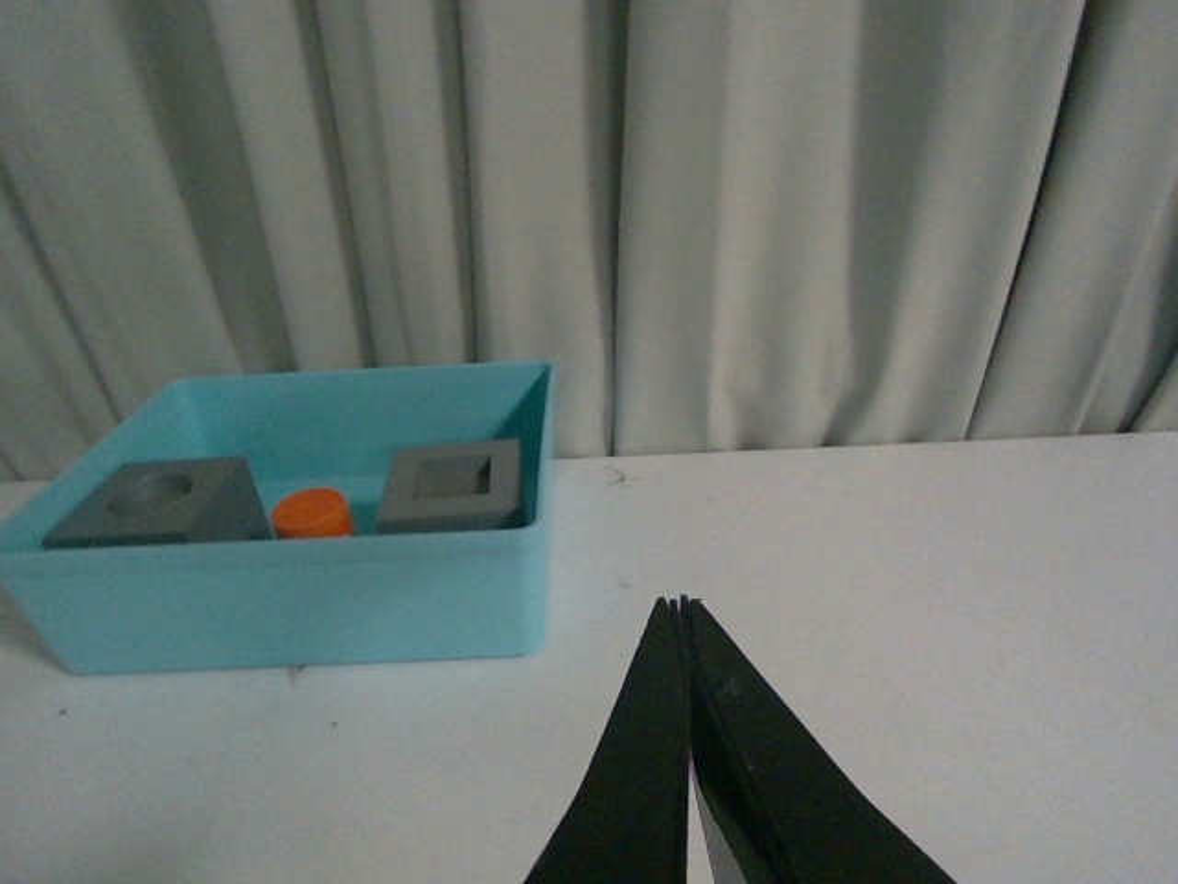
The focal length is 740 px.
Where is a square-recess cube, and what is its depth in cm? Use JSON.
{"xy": [444, 487], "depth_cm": 49.1}
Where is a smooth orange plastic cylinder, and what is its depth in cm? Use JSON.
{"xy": [308, 514], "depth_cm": 46.9}
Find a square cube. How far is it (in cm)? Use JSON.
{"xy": [161, 501], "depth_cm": 49.7}
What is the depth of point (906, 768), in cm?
38.4
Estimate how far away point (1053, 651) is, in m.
0.45
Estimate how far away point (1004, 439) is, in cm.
66.9
